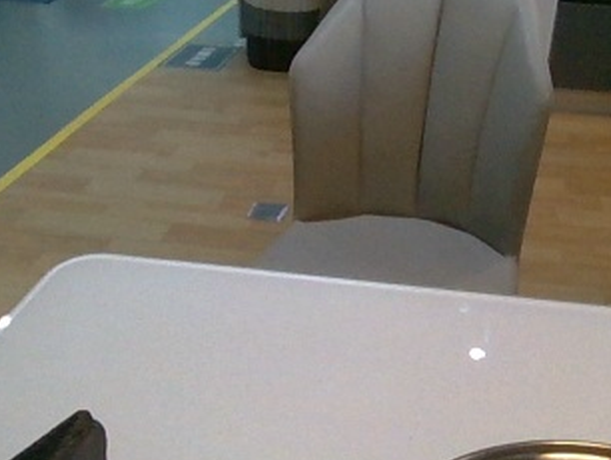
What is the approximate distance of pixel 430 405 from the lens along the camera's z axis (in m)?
0.647

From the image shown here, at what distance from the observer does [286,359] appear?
2.314 ft

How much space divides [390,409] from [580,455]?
0.890 feet

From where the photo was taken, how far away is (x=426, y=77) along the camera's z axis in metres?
1.360

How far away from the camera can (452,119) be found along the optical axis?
53.54 inches

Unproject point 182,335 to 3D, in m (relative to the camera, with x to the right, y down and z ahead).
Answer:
(-0.113, 0.098, 0.743)

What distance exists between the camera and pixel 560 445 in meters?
0.386

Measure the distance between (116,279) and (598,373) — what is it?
19.01 inches

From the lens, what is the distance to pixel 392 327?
74.7cm

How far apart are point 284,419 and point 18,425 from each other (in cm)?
20.8

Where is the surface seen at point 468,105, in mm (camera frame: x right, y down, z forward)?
(273, -207, 1334)

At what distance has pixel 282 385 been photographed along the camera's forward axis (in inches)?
26.50

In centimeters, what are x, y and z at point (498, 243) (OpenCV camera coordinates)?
(34.6, 2.4, 141.3)

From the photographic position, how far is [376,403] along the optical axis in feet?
2.127

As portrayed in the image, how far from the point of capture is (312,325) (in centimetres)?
75.3
